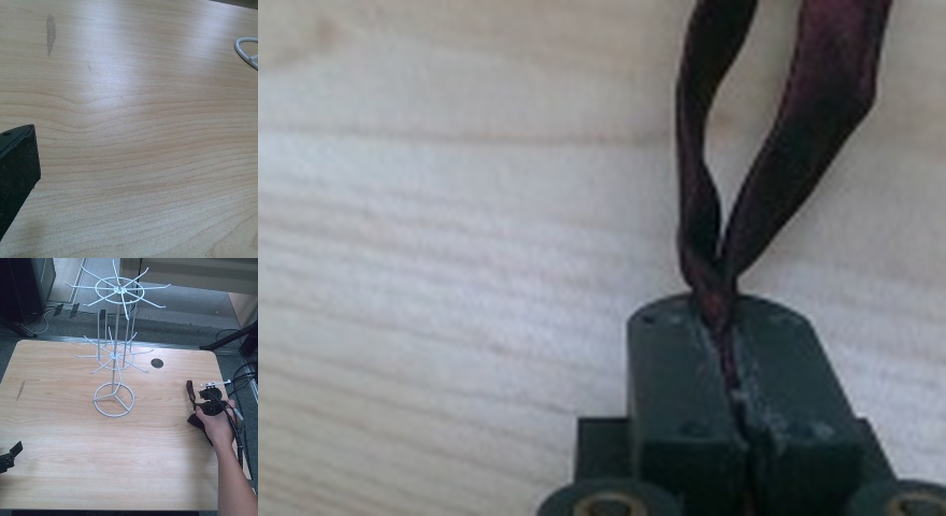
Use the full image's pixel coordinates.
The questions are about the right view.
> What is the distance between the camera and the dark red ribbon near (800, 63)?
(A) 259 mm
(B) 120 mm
B
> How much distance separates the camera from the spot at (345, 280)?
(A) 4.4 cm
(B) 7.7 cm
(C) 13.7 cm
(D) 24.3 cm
C
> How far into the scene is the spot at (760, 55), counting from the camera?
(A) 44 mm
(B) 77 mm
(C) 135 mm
C
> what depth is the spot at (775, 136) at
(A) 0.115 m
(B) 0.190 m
A
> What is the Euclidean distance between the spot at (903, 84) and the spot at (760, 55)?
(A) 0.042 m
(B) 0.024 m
B
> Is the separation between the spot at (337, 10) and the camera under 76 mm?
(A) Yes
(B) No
B
